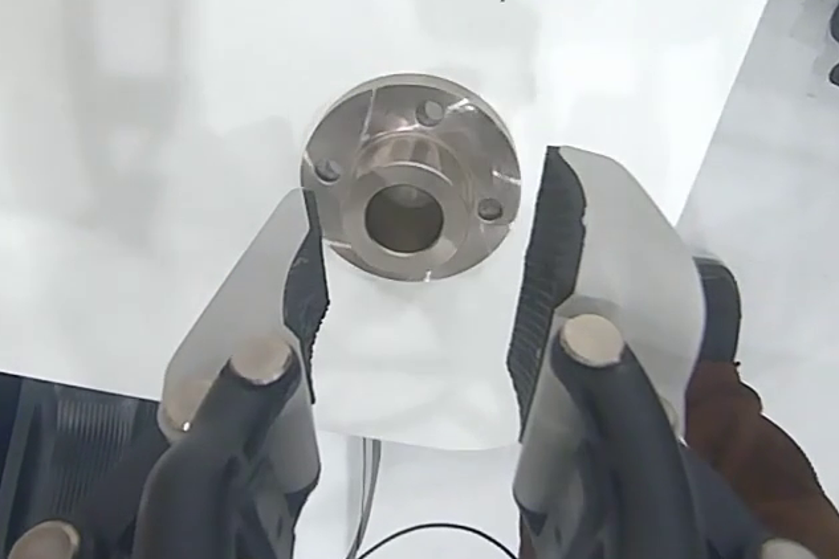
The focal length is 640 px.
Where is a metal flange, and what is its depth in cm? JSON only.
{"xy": [412, 180], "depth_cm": 14.7}
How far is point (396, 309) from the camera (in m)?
0.187
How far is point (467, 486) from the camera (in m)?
1.161
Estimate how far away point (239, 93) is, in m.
0.158
